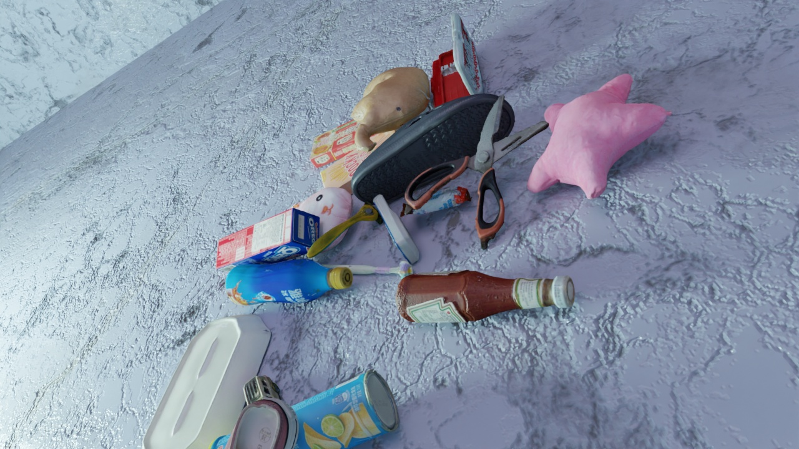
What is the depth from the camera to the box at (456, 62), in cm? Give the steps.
Opposite edges: (453, 13), (471, 94)
True span across the line of sight ≈ 14.6 cm
Apparent span = √((471 − 453)² + (94 − 13)²) = 83 px
Focal length ≈ 570 px
Depth = focal length × true span / apparent span = 570 × 14.6 / 83 = 100.3 cm
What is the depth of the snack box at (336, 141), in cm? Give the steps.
Opposite edges: (309, 157), (355, 133)
True span across the line of sight ≈ 9.8 cm
Apparent span = √((355 − 309)² + (157 − 133)²) = 52 px
Depth = focal length × true span / apparent span = 570 × 9.8 / 52 = 107.4 cm
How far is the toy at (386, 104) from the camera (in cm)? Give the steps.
Opposite edges: (354, 136), (429, 81)
True span across the line of sight ≈ 16.2 cm
Apparent span = √((429 − 354)² + (136 − 81)²) = 93 px
Depth = focal length × true span / apparent span = 570 × 16.2 / 93 = 99.3 cm
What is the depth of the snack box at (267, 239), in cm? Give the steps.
Opposite edges: (215, 258), (319, 225)
True span across the line of sight ≈ 17.2 cm
Apparent span = √((319 − 215)² + (258 − 225)²) = 109 px
Depth = focal length × true span / apparent span = 570 × 17.2 / 109 = 89.9 cm
